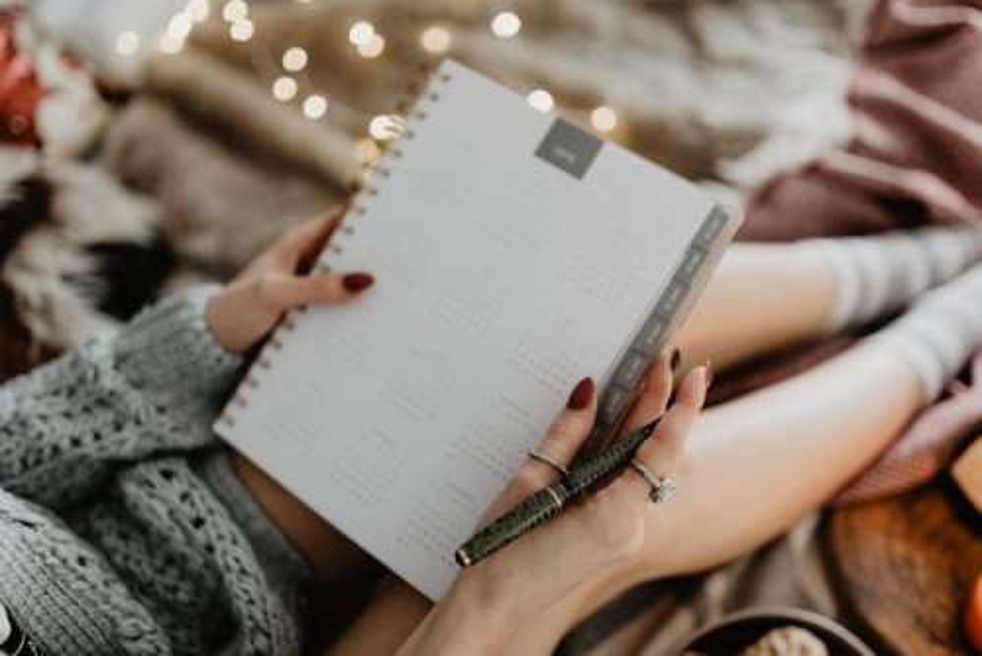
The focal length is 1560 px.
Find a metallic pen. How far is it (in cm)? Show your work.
Location: (554, 497)
Edges: (458, 562), (656, 427)
Size in pixels = √((656 - 458)² + (562 - 427)²) = 240 px
True size ≈ 10.2 cm
Depth = focal length × true size / size in pixels = 1560 × 10.2 / 240 = 66.3 cm
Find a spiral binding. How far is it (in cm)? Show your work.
Location: (356, 209)
Edges: (226, 425), (435, 63)
Size in pixels = √((435 - 226)² + (425 - 63)²) = 418 px
True size ≈ 20.7 cm
Depth = focal length × true size / size in pixels = 1560 × 20.7 / 418 = 77.3 cm
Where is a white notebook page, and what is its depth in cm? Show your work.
Location: (460, 323)
Edges: (323, 515), (605, 146)
Size in pixels = √((605 - 323)² + (515 - 146)²) = 464 px
True size ≈ 22.3 cm
Depth = focal length × true size / size in pixels = 1560 × 22.3 / 464 = 75.0 cm
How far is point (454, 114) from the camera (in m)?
0.764
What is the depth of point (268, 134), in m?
0.982
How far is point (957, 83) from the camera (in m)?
0.942
